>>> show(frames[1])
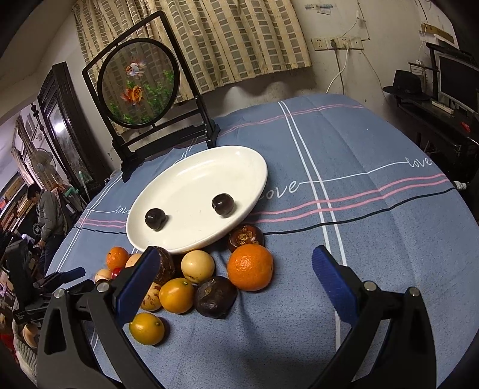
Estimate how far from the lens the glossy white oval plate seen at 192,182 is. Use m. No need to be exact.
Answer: 0.36m
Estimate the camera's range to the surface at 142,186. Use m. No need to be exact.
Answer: 0.44m
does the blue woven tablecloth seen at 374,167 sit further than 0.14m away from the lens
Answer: yes
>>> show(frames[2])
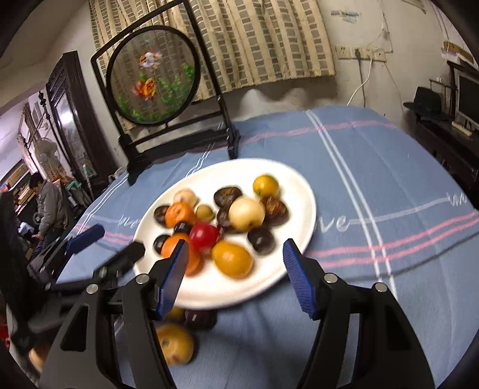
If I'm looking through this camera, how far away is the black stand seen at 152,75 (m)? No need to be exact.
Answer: 0.37m
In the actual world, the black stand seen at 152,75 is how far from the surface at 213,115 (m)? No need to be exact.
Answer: 0.21m
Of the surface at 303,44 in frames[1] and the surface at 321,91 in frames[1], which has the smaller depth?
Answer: the surface at 303,44 in frames[1]
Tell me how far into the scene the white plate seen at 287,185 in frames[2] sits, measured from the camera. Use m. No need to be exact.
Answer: 0.26m
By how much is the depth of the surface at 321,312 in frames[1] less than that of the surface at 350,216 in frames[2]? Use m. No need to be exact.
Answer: 0.07m
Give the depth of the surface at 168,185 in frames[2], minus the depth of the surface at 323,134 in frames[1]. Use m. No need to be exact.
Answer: 0.07m
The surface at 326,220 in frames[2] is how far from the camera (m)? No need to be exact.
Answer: 0.20m
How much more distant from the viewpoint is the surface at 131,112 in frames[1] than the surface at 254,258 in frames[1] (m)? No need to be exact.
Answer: 0.32m
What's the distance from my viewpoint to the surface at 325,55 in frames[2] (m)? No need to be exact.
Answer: 0.62m
